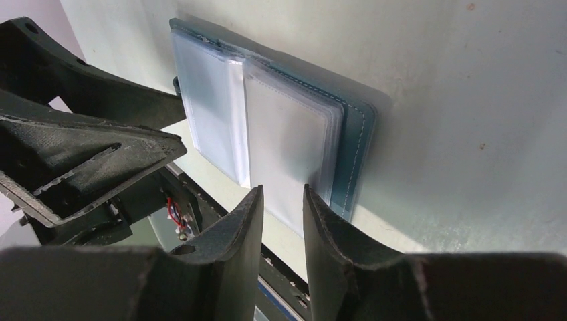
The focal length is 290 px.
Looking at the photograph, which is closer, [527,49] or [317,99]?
[527,49]

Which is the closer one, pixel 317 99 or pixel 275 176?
pixel 317 99

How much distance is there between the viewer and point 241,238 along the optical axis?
0.270 feet

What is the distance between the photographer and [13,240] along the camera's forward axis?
12.65 inches

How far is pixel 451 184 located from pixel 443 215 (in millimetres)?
14

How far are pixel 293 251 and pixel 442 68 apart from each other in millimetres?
172

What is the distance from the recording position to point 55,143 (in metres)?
0.153

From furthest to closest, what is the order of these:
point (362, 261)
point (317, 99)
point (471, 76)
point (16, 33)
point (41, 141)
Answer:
point (16, 33)
point (41, 141)
point (317, 99)
point (471, 76)
point (362, 261)

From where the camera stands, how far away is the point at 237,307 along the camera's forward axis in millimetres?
68

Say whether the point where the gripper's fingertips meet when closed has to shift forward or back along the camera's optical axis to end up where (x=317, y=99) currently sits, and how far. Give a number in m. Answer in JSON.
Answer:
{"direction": "back", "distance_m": 0.029}

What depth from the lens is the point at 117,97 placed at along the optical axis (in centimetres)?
21.0

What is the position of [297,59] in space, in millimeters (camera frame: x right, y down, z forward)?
(5, -46, 132)

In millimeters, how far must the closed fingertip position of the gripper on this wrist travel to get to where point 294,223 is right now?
36

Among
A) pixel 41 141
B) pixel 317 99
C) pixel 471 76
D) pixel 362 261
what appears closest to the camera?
pixel 362 261

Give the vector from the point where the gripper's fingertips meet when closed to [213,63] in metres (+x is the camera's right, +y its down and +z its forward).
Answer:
(-0.039, -0.071, 0.011)

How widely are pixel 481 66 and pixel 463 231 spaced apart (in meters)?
0.060

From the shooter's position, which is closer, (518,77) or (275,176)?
(518,77)

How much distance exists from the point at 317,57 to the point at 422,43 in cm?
4.4

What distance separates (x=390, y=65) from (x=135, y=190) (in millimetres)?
382

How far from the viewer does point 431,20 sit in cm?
8.5

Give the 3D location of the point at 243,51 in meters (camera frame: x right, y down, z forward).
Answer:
(-0.023, -0.059, 0.154)

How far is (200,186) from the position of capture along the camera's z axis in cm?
34.0

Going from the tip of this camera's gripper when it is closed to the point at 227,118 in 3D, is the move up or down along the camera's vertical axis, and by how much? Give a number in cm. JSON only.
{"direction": "up", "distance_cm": 4.3}

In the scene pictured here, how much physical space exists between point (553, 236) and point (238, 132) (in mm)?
148

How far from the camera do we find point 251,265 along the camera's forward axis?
9.4 centimetres

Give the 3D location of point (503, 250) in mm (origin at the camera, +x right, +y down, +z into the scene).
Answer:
(77, 32, 101)

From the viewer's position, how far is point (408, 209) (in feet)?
0.398
